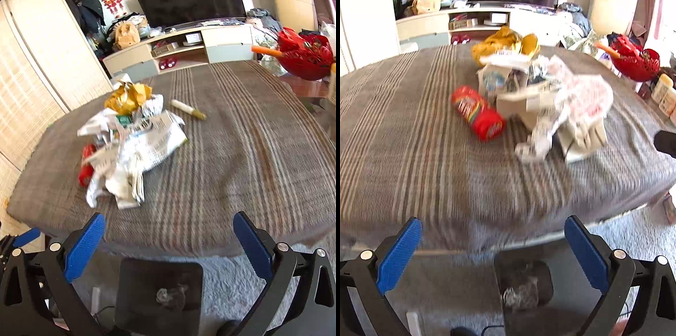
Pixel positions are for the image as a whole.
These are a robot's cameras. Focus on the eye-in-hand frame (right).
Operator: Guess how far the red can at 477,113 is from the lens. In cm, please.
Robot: 19.6 centimeters
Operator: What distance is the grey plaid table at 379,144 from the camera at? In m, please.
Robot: 0.188 meters
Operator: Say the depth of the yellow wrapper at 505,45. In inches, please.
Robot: 10.0 inches
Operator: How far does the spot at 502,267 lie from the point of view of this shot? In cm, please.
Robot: 40.3 centimeters
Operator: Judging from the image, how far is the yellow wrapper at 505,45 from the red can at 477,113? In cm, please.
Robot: 16.4 centimeters
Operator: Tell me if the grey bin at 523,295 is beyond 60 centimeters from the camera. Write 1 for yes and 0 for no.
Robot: 0
